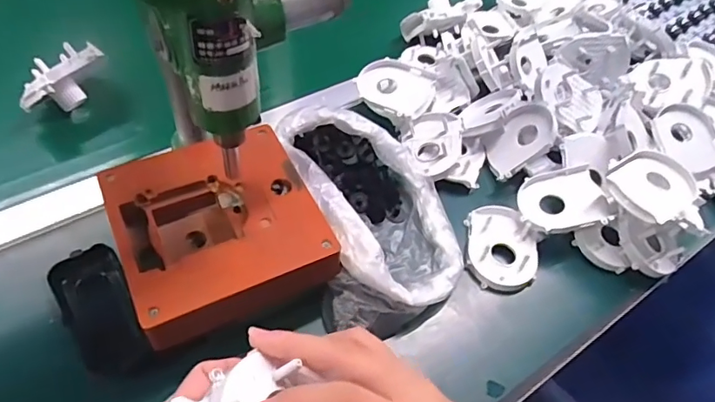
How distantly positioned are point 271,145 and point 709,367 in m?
0.77

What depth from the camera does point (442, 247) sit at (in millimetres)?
468

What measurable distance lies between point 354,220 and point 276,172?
0.08m

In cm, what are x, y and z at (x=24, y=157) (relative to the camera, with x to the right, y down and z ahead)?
(-34.5, -4.5, 52.6)

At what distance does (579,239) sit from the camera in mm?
489

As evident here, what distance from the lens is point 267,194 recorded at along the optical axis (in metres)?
0.41

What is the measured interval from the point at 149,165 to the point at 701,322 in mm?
800

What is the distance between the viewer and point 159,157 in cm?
42.0

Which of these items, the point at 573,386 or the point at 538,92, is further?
the point at 573,386

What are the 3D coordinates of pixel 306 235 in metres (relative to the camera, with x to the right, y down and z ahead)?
(-0.040, 0.027, 0.397)

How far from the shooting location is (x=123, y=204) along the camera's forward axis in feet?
1.29

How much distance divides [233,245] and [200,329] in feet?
0.21

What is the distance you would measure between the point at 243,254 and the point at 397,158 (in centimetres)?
19.4

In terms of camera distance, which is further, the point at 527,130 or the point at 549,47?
the point at 549,47

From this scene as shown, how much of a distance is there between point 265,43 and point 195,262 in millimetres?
167

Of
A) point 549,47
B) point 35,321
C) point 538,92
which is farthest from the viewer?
point 549,47

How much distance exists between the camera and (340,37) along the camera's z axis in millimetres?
1328

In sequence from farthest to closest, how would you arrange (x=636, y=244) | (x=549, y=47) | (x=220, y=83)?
1. (x=549, y=47)
2. (x=636, y=244)
3. (x=220, y=83)

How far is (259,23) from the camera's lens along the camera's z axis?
30.4 centimetres

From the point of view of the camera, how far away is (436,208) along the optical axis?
0.49 meters

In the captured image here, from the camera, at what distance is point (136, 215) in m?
0.40

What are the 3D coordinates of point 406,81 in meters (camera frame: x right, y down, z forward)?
(0.055, -0.133, 0.563)

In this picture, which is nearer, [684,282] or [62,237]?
[62,237]
